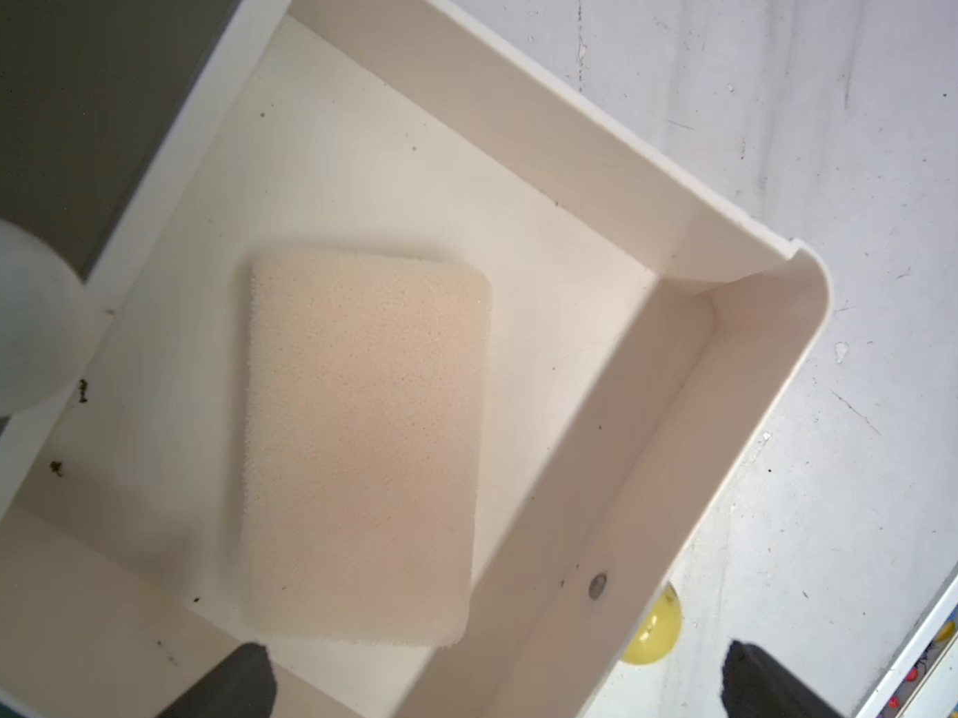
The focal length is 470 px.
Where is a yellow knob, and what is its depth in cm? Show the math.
Position in the image: (654, 637)
Edge pixels: (640, 665), (680, 601)
Apparent size = sqrt((680 - 640)^2 + (665 - 601)^2) = 75 px
True size ≈ 2.3 cm
Depth = focal length * true size / apparent size = 470 * 2.3 / 75 = 14.4 cm
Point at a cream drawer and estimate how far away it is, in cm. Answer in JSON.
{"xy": [746, 342], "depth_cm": 13.8}
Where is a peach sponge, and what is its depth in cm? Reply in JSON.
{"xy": [361, 444], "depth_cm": 14.2}
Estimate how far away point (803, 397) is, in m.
0.239
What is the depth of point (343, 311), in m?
0.138
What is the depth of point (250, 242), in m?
0.162
